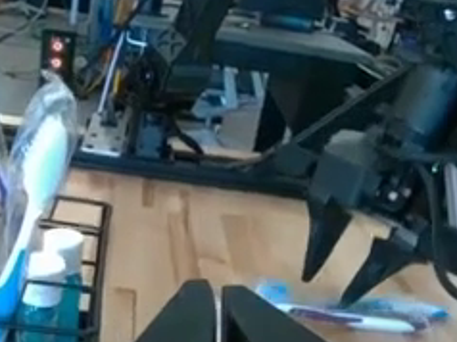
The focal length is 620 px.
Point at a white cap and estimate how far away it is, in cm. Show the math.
Pixel: (47, 268)
Edges: (41, 307), (48, 251)
Size in the image = √((48 − 41)² + (307 − 251)²) = 56 px
Actual size ≈ 2.8 cm
Distance = focal length × actual size / size in the image = 620 × 2.8 / 56 = 31.0 cm
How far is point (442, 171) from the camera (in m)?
0.461
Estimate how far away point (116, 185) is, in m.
0.675
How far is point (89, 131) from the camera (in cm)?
75.8
